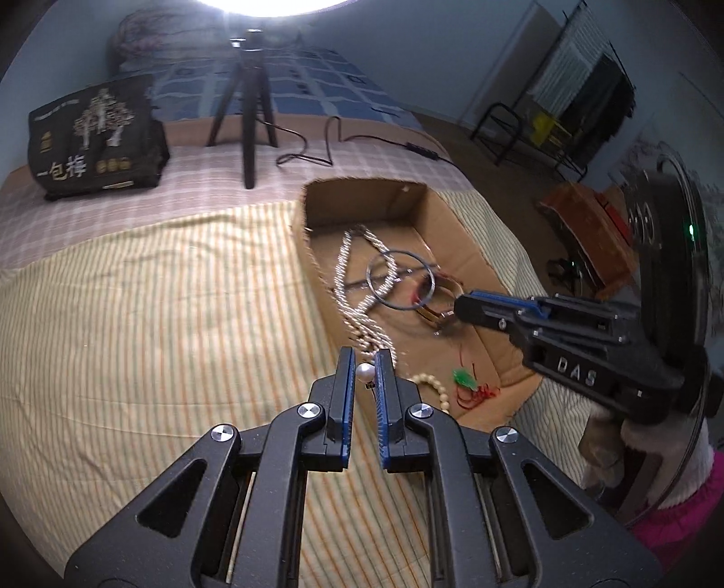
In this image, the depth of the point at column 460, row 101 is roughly 1.694 metres.
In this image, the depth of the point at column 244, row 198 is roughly 0.305 metres.
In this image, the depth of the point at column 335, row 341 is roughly 0.230 metres.
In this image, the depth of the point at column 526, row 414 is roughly 0.258 metres.
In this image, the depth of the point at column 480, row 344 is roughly 0.287 metres.
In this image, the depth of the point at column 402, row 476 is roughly 0.193 metres.
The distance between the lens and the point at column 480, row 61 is 1.371 metres.
